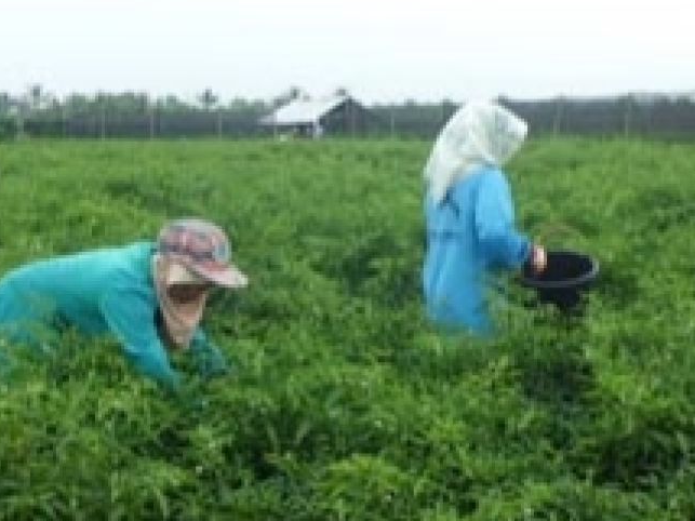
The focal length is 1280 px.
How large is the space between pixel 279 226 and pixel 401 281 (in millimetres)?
1678

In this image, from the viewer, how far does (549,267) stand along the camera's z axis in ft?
20.5

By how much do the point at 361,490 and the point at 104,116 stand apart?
30.5 m

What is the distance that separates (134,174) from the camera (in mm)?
12968

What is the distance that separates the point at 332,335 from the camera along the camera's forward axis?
5125 millimetres

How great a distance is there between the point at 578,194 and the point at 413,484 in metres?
7.12

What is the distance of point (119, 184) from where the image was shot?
12.2m

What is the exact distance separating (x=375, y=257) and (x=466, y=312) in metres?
1.93

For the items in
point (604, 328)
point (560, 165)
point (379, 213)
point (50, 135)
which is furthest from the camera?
point (50, 135)

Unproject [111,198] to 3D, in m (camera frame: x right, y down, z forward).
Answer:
(-2.06, -0.54, 11.17)

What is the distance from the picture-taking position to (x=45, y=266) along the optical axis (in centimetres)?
474

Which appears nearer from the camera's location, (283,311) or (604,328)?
(604,328)

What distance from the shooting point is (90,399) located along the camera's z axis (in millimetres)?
3560

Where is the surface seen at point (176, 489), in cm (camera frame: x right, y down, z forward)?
(-43, 57, 319)

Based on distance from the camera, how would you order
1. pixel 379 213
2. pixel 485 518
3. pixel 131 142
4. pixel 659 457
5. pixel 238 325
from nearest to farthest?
pixel 485 518, pixel 659 457, pixel 238 325, pixel 379 213, pixel 131 142

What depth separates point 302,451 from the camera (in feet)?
12.2

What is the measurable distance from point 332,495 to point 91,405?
2.50 ft

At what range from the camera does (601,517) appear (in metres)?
3.21

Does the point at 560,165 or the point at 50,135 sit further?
the point at 50,135

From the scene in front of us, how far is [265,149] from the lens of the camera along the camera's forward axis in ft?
64.9

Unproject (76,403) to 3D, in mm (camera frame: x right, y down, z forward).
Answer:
(-727, 384, 3413)

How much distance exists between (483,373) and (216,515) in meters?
1.37

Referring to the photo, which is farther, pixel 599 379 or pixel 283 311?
pixel 283 311
